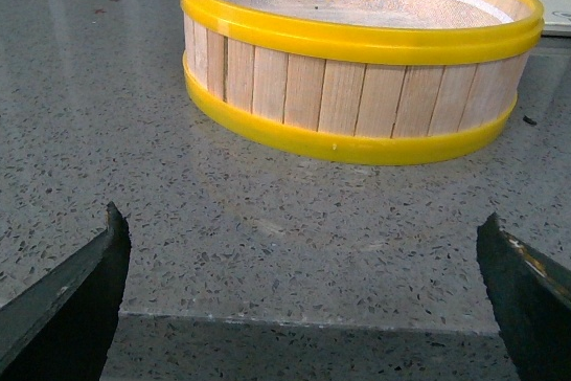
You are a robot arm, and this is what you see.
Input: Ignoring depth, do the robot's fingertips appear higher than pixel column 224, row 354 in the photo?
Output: Yes.
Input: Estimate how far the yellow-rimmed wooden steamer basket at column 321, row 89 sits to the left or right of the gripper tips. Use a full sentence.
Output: I need to move sideways to line up with the yellow-rimmed wooden steamer basket at column 321, row 89, and the move is 1.9cm to the right.
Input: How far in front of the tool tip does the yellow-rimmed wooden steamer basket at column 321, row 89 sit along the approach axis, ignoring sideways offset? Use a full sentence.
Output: The approach depth from the fingertips to the yellow-rimmed wooden steamer basket at column 321, row 89 is about 10.6cm.
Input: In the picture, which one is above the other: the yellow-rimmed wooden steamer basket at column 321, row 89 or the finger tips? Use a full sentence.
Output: The yellow-rimmed wooden steamer basket at column 321, row 89 appears above the finger tips in the picture.
